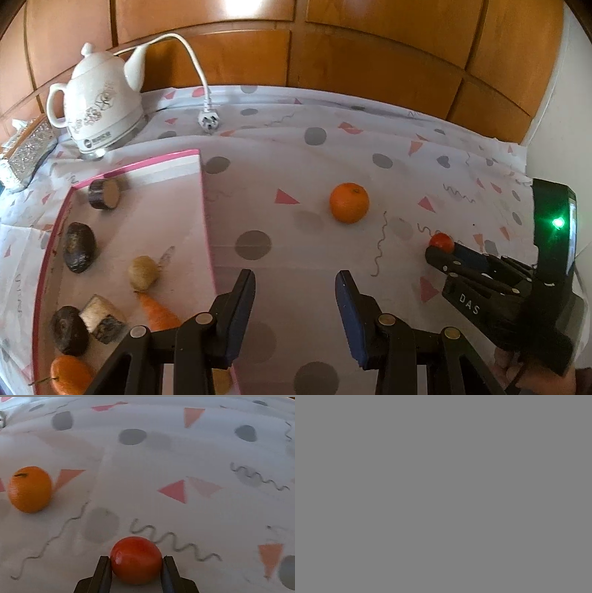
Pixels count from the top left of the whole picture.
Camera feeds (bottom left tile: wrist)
Q: 1.4 cm of clearance, enough for the small red tomato seen at (136, 560)? Return a boolean.
A: False
Q: How far from the orange seen at (29, 488) is the small red tomato seen at (136, 560)?
A: 9.8 cm
Q: Give me the range from the camera to the patterned cloth seen at (241, 508).
A: 15.6 cm
Q: Is it the small red tomato seen at (136, 560) or the orange seen at (29, 488) that's farther from the camera?
A: The orange
